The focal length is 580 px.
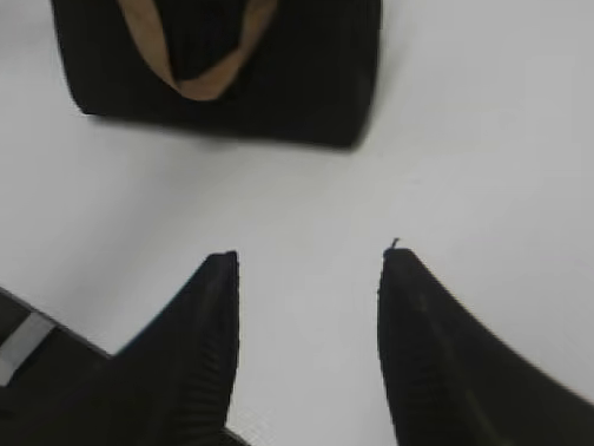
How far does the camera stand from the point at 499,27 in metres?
0.491

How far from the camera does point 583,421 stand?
2.60 inches

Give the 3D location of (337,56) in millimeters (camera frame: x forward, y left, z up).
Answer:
(386, -28, 113)

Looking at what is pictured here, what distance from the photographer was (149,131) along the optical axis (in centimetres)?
45.6

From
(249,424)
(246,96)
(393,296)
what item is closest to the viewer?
(393,296)

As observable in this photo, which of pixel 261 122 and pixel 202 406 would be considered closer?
pixel 202 406

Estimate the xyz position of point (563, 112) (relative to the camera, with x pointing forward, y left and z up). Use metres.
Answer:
(0.431, -0.203, 0.084)

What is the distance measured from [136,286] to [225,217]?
7.3 centimetres

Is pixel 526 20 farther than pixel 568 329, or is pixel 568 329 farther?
pixel 526 20

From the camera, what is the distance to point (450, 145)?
42.2 centimetres

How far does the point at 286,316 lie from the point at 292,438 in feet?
0.227

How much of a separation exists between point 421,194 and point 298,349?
13.8 cm

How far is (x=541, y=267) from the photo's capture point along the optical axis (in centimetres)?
36.2

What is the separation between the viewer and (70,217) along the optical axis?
0.415m

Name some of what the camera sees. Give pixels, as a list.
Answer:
- bag [208,23]

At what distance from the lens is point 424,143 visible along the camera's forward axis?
42.5 centimetres

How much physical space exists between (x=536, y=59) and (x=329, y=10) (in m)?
0.202

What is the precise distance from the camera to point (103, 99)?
447 mm
